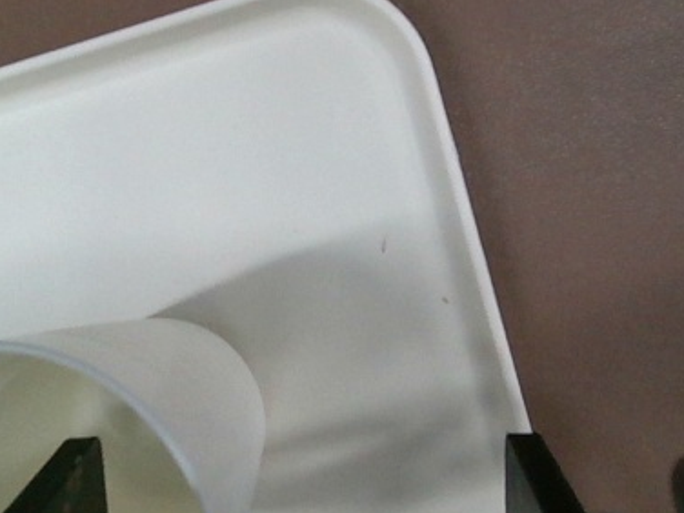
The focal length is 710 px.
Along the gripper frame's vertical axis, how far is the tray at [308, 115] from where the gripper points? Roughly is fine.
8 centimeters up
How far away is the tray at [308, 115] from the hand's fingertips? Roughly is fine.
9 centimeters
